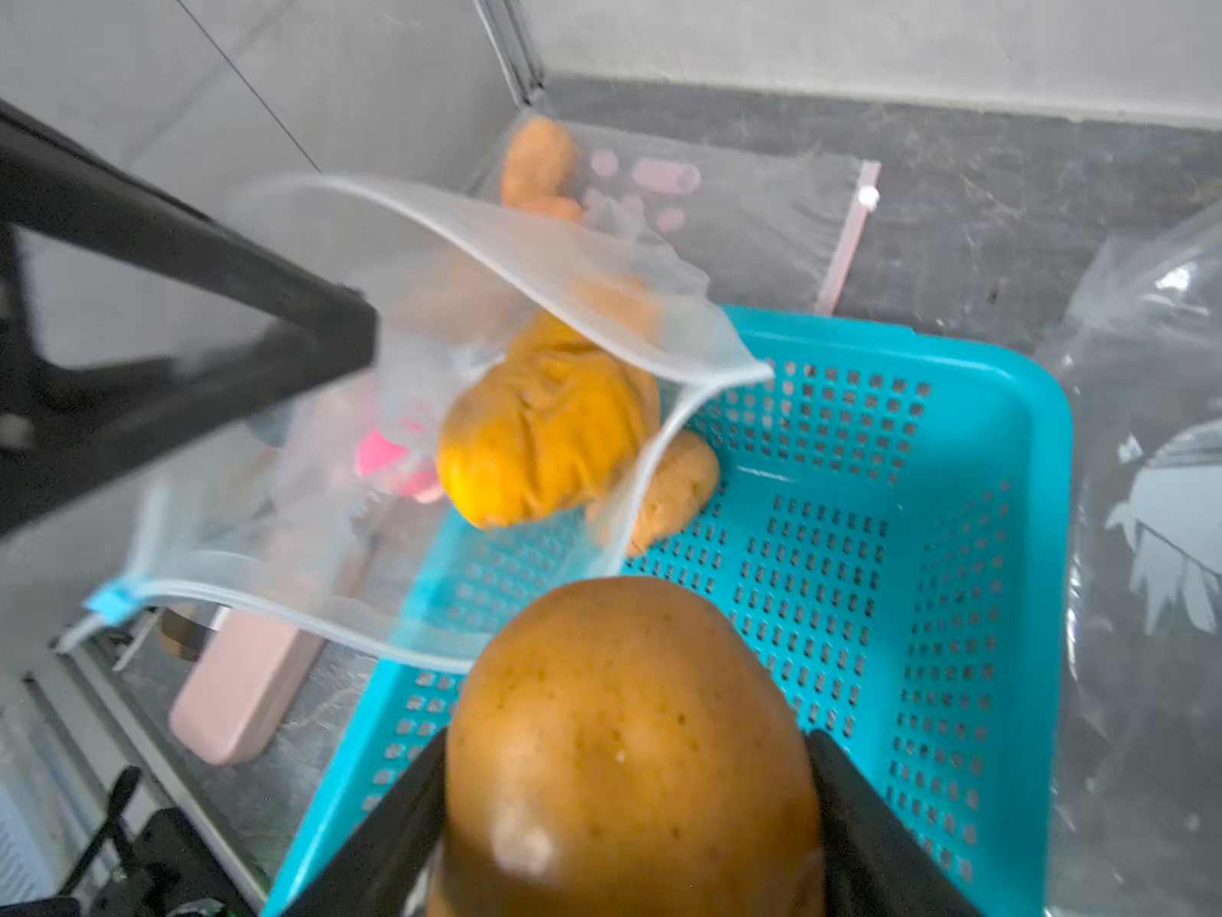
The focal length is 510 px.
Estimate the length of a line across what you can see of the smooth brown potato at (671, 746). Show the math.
Physical size: about 5.5 cm
Endpoints: (447, 746), (805, 746)
Size in the image = 805 - 447 = 358 px
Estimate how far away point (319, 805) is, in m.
0.221
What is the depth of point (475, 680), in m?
0.082
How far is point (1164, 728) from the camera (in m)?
0.241
